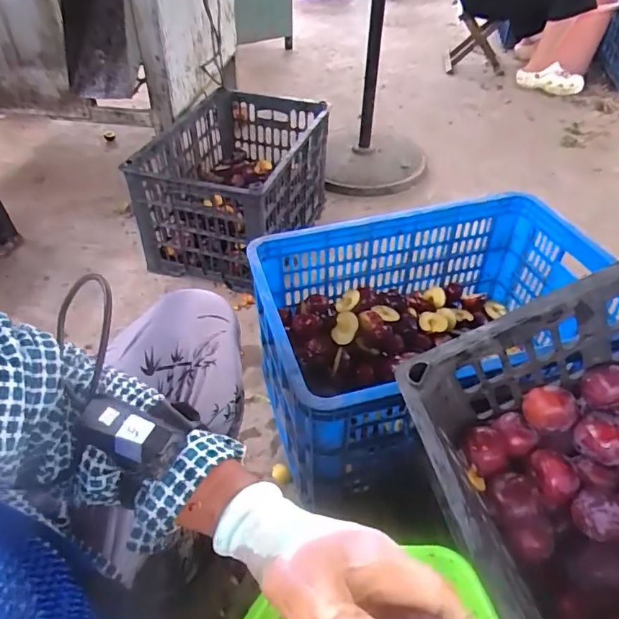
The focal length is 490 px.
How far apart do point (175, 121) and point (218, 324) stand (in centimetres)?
82.9

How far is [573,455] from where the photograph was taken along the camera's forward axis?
1.720 feet

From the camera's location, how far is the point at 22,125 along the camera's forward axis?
167.4cm

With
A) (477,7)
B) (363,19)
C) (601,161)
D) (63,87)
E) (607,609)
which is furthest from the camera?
(363,19)

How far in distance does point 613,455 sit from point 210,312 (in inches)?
16.93

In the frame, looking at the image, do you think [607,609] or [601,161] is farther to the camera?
[601,161]

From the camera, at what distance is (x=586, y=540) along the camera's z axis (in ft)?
1.61

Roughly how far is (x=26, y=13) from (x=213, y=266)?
0.67 m

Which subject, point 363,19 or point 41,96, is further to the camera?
point 363,19

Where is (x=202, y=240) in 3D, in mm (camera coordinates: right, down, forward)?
(-262, -169, 1188)

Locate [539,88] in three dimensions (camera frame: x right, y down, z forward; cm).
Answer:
(91.6, -88.5, 201.1)

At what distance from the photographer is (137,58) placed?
114.4 cm

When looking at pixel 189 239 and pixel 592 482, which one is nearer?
pixel 592 482

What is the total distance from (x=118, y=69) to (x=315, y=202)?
2.007 ft

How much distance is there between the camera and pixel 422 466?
0.67m

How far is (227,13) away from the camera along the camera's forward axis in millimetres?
1463

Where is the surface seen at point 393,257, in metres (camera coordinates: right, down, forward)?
(0.159, -0.099, 0.944)

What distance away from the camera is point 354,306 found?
3.003 feet

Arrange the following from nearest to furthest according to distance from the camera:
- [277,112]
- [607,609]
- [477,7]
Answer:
1. [607,609]
2. [277,112]
3. [477,7]

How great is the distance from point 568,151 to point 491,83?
1.961 ft

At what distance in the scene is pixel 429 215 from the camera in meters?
0.89

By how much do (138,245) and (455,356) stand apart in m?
1.03

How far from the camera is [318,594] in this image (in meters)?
0.27
